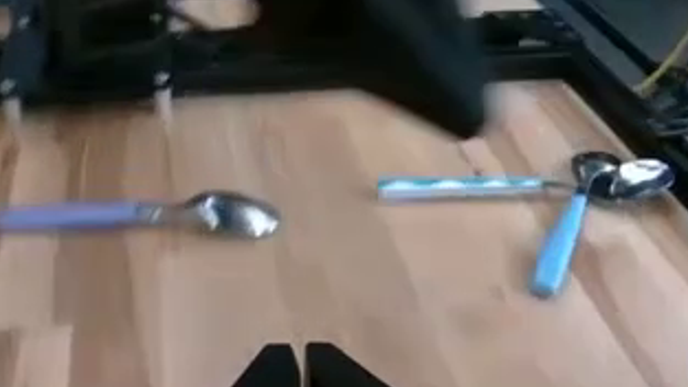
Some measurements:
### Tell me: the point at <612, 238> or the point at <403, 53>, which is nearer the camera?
The point at <403, 53>

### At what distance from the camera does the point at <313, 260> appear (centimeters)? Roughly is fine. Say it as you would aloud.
Thirty-nine centimetres

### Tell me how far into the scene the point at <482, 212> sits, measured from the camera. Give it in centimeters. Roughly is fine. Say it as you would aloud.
Forty-four centimetres

